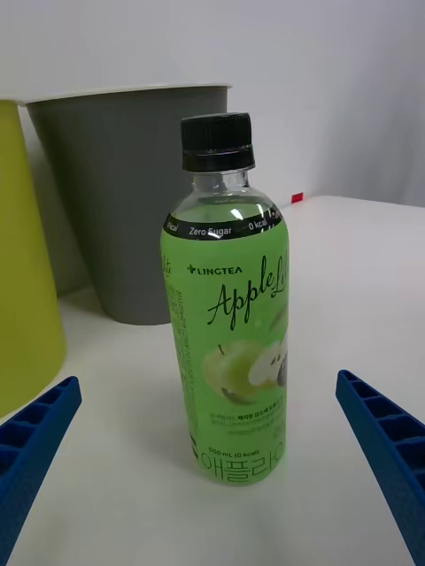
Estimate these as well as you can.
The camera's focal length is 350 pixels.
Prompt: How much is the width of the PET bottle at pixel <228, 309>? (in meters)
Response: Around 0.060 metres, I'd say.

